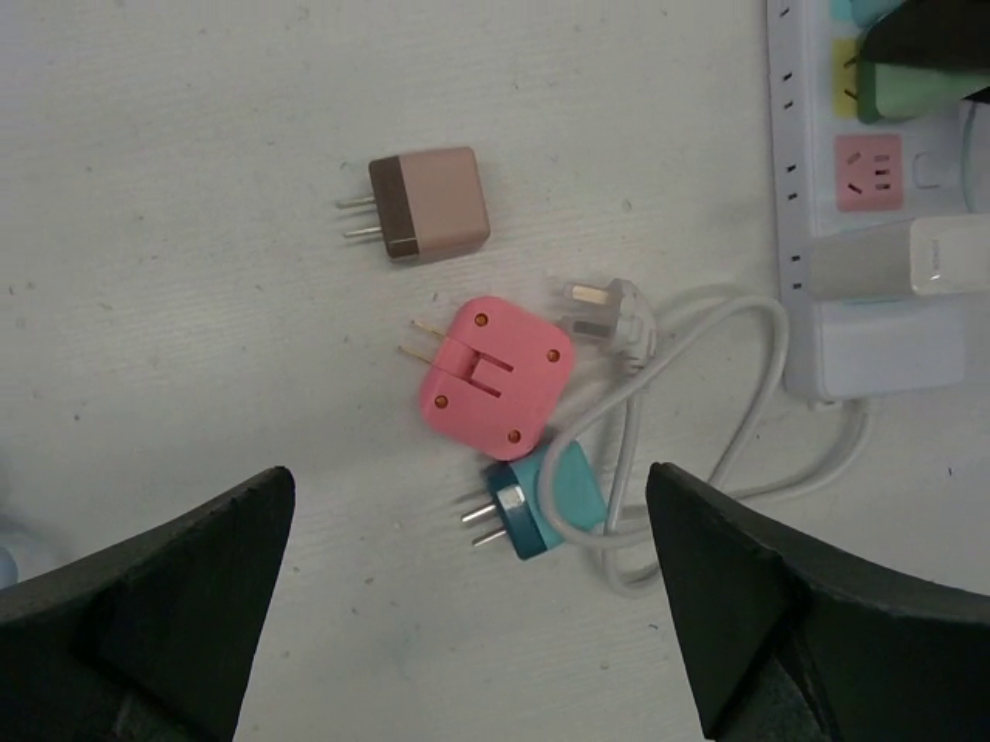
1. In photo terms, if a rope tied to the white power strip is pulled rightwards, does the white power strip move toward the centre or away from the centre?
away from the centre
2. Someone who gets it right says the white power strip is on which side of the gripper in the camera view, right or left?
right
